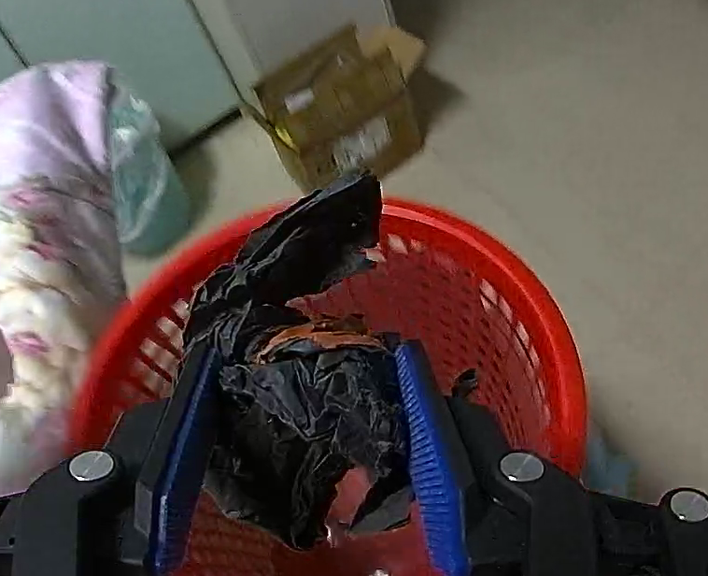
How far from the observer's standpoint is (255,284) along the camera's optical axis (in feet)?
0.451

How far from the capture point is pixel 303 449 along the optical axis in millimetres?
110

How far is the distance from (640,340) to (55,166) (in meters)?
0.852

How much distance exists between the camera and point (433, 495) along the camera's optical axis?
84 millimetres

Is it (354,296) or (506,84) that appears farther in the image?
(506,84)

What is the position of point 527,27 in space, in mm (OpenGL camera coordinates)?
(463, 659, -1337)

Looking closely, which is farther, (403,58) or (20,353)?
(403,58)

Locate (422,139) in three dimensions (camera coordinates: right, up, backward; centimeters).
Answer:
(14.7, 30.8, -117.4)

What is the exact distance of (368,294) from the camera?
0.293 m

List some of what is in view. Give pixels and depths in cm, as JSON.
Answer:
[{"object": "crumpled black plastic bag", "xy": [304, 401], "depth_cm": 10.8}, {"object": "red basket", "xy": [547, 354], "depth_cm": 20.0}]

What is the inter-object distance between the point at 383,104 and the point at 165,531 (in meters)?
1.060

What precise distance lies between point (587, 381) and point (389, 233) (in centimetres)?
70.5

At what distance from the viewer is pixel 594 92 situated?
1.160 meters

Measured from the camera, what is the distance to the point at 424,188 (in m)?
1.139

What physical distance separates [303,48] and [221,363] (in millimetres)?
1069

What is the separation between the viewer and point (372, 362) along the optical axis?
0.112 m

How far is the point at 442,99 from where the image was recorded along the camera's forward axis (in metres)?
1.270

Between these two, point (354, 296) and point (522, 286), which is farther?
point (354, 296)
